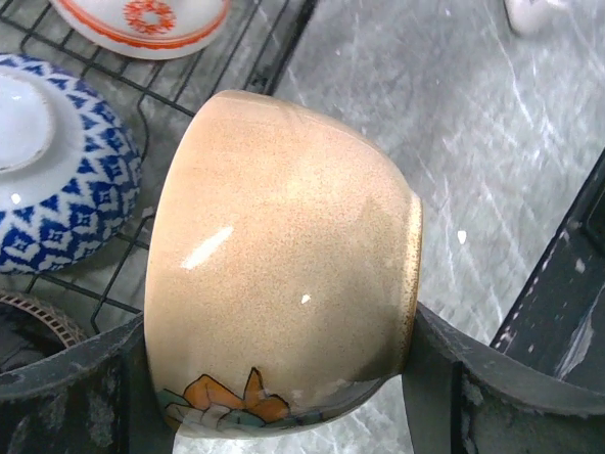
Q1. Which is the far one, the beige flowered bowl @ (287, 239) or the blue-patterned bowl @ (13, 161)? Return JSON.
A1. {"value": "blue-patterned bowl"}

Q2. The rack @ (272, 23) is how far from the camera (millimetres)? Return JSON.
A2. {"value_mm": 342}

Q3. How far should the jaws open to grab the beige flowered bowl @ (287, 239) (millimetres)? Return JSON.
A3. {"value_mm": 67}

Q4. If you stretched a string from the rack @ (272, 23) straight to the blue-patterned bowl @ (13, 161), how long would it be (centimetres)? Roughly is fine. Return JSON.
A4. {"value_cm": 23}

